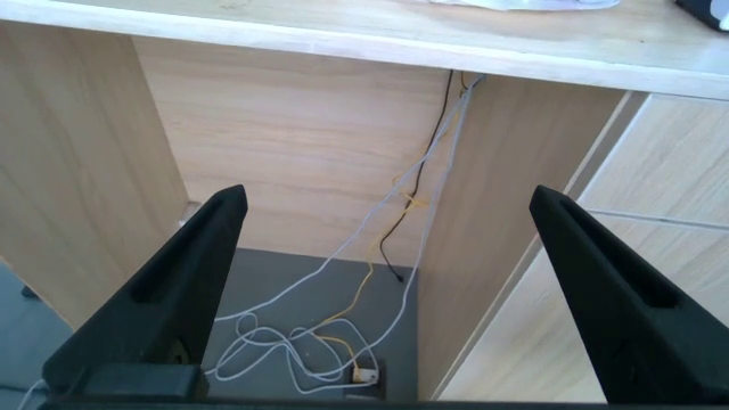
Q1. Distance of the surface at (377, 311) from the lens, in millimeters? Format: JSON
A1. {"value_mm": 1138}

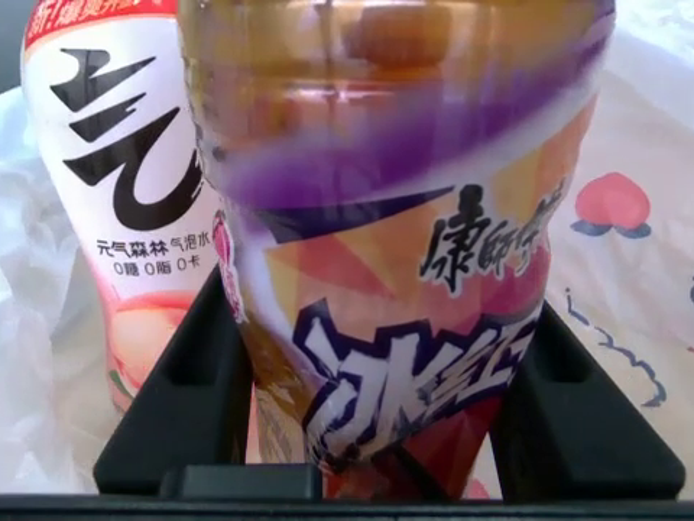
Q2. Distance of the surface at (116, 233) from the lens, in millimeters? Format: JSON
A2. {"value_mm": 127}

